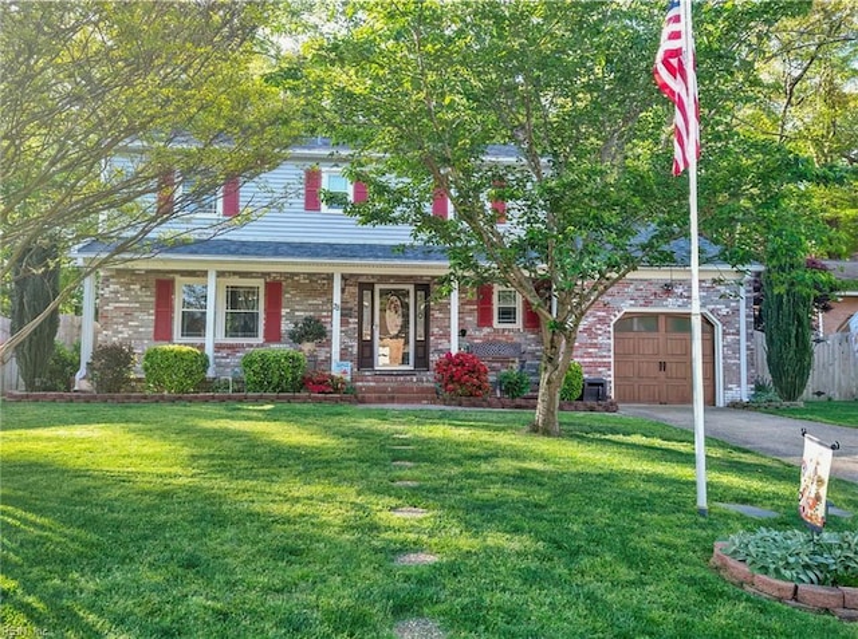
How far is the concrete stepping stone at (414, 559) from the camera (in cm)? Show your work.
Opposite edges: (394, 560), (438, 558)
True span ≈ 25.1 cm
Span in pixels = √((438 - 394)² + (560 - 558)²) = 44 px
Focal length ≈ 610 px
Distance = focal length × true span / span in pixels = 610 × 25.1 / 44 = 348.0 cm
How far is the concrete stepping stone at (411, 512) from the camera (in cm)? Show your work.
Opposite edges: (390, 512), (428, 512)
True span ≈ 27.8 cm
Span in pixels = 428 - 390 = 38 px
Distance = focal length × true span / span in pixels = 610 × 27.8 / 38 = 446.3 cm
